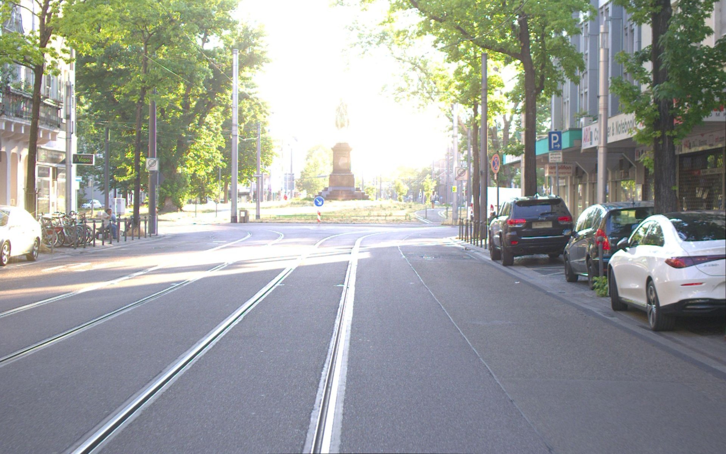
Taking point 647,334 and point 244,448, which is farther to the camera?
point 647,334

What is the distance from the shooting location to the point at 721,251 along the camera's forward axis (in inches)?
611

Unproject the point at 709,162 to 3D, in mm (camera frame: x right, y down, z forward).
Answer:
(9496, -1612, 35269)

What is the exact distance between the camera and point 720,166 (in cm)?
3420

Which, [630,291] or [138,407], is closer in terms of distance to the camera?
[138,407]

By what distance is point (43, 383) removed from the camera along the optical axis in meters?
10.9

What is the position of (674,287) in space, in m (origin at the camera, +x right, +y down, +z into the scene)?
(3.83, 0.79, 15.79)

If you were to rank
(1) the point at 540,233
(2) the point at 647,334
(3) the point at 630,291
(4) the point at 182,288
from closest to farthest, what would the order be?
(2) the point at 647,334
(3) the point at 630,291
(4) the point at 182,288
(1) the point at 540,233

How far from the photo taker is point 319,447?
8253mm

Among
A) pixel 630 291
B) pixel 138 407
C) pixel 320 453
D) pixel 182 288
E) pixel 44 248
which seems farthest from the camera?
pixel 44 248

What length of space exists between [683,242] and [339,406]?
753cm

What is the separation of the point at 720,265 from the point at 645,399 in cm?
534

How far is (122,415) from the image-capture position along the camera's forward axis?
9.44m

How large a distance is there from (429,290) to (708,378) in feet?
35.9

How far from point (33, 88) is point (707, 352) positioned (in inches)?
1508

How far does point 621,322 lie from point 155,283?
975 cm

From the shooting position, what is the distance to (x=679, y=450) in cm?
824

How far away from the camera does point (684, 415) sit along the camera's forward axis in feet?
32.0

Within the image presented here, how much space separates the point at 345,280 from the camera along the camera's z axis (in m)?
25.7

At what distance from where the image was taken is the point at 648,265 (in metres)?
17.2

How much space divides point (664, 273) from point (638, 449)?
8117mm

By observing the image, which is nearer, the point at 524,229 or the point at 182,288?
the point at 182,288

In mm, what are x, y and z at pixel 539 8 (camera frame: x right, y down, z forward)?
(5032, -5972, 36475)
